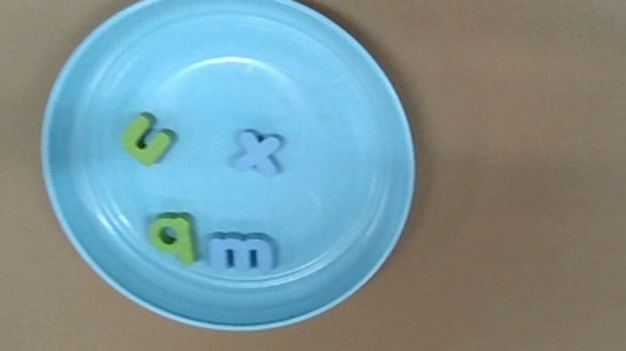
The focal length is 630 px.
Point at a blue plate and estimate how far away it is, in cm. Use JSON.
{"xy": [227, 141], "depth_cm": 36.0}
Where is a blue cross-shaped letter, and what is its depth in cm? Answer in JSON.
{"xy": [259, 146], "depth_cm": 35.6}
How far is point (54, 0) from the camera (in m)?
0.332
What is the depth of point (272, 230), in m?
0.379
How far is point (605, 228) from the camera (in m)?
0.404
